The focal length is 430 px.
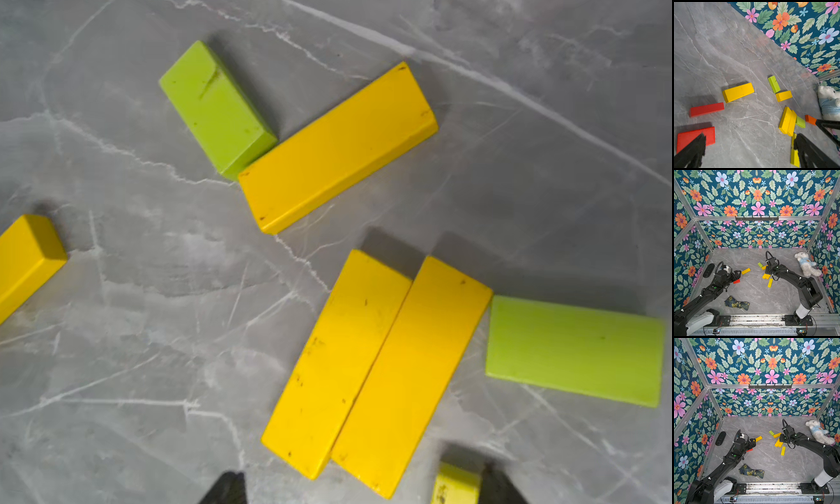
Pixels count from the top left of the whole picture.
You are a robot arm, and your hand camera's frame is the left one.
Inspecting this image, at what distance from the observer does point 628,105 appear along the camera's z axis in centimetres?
17.3

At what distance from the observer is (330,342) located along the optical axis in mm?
186

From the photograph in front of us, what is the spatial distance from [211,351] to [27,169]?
0.515 ft

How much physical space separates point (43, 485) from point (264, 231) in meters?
0.184

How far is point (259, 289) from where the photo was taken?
0.212 metres

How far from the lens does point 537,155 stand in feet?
0.595

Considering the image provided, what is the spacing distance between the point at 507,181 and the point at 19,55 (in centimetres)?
29.1

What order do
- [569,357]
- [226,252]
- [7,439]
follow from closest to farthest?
[569,357], [226,252], [7,439]

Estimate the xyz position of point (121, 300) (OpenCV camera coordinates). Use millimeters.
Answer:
(-115, 24, 233)

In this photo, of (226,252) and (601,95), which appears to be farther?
(226,252)

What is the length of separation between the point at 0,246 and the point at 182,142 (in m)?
0.114

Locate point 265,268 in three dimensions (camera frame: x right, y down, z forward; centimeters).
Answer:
(-3.4, 0.7, 21.2)

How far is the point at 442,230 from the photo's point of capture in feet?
0.623

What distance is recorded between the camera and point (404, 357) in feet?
0.580

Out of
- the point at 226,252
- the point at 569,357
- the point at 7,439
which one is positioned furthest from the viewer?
the point at 7,439

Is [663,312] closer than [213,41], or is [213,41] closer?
[663,312]

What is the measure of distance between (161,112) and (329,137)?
103mm

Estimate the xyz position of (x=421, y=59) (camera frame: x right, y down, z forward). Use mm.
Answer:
(40, -83, 198)

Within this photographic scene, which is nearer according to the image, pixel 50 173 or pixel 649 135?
pixel 649 135

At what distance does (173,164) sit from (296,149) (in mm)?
77

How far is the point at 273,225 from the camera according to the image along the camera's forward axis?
19.8 cm

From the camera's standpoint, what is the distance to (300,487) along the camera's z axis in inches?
7.82

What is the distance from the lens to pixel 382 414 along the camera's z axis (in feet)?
0.583
